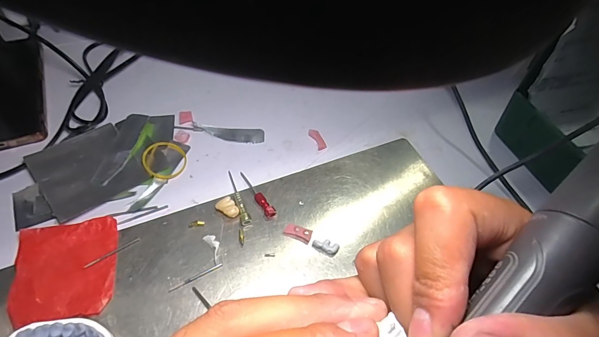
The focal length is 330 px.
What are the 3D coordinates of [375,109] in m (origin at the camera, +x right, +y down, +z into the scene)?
(0.095, -0.074, 0.406)

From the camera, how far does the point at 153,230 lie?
29.2cm

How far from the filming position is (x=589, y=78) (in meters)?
0.346

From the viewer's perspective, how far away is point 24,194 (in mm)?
307

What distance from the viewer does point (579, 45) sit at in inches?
12.21

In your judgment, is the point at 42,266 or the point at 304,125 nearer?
the point at 42,266

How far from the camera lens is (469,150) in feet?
1.199

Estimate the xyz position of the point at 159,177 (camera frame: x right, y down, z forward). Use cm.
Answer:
(-13.5, 0.8, 32.1)

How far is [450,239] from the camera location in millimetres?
110

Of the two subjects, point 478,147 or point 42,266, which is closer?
point 42,266

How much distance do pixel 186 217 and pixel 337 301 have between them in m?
0.214

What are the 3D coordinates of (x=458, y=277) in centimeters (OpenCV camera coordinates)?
(5.3, 3.6, 10.7)

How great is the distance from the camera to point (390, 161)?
1.153 ft

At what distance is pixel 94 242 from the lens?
11.04 inches

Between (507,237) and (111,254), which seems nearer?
(507,237)

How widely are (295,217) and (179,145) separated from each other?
0.146 metres

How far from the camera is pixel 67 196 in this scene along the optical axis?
29.8cm

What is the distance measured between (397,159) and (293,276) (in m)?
0.169

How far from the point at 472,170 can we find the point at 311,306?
303mm

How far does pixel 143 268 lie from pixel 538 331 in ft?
0.880

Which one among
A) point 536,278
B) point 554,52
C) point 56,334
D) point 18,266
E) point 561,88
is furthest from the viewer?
point 561,88

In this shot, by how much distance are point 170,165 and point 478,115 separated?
365 mm

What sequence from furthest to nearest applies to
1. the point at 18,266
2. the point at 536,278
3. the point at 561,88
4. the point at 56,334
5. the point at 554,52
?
1. the point at 561,88
2. the point at 554,52
3. the point at 18,266
4. the point at 56,334
5. the point at 536,278
